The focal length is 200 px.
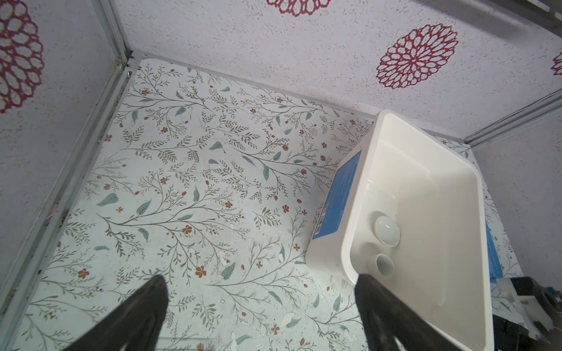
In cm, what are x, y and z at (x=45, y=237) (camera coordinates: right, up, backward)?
(-37.2, -10.1, -33.5)

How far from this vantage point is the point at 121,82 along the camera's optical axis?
48.1 centimetres

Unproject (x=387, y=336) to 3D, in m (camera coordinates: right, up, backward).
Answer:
(0.049, -0.060, -0.078)

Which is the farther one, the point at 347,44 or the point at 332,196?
the point at 347,44

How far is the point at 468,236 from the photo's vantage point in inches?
13.42

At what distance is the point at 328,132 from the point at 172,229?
45.8 centimetres

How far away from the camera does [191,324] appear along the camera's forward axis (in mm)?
325

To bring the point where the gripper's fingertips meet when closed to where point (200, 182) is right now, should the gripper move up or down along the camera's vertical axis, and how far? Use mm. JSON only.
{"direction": "up", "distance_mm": 33}

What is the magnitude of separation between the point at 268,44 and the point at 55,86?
1.464 ft

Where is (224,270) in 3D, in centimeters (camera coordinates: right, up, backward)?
(-7.5, -16.8, -36.7)

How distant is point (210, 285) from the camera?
0.352 meters

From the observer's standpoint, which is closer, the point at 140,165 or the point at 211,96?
the point at 140,165

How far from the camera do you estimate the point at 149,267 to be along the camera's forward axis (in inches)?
13.39

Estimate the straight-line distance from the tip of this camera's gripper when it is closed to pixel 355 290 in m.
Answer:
0.047

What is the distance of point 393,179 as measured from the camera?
495 millimetres

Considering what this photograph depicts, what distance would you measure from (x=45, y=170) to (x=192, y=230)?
11.49 inches

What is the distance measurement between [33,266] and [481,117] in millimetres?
1207

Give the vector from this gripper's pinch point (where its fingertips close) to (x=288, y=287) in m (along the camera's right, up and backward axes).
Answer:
(0.047, -0.156, -0.290)

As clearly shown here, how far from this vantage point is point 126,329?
6.6cm

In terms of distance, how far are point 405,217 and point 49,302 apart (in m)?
0.698

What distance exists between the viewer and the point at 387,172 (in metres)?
0.487

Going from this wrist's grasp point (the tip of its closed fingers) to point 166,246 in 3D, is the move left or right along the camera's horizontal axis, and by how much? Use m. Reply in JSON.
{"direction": "left", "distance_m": 0.176}

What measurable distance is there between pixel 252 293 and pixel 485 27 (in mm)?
731

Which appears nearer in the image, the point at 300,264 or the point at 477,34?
the point at 300,264

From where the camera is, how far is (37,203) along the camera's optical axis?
14.13 inches
